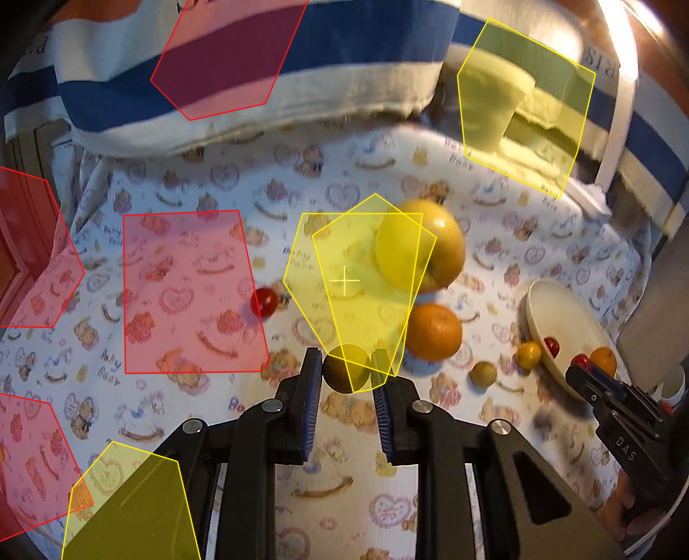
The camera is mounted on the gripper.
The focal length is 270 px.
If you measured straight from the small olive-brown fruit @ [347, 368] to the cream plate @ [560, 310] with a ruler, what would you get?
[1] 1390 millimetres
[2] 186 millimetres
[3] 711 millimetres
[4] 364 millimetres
[4] 364 millimetres
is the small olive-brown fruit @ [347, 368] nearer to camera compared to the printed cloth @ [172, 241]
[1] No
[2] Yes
[2] Yes
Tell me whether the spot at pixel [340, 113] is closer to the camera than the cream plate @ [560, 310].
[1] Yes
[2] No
[1] Yes
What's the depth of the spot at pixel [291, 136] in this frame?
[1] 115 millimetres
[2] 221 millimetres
[2] 221 millimetres
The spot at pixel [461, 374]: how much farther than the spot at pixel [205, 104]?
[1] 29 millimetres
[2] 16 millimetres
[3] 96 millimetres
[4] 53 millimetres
[4] 53 millimetres
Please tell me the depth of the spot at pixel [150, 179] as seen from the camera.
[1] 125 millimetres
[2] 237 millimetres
[2] 237 millimetres
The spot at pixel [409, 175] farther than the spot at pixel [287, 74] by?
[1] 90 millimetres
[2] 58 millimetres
[1] 90 millimetres
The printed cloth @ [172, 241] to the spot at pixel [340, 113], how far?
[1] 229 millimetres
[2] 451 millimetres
[1] 229 millimetres
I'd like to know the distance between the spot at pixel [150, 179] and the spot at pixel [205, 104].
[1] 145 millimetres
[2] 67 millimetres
[1] 145 millimetres
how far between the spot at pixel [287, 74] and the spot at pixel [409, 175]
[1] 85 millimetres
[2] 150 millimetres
[2] 150 millimetres
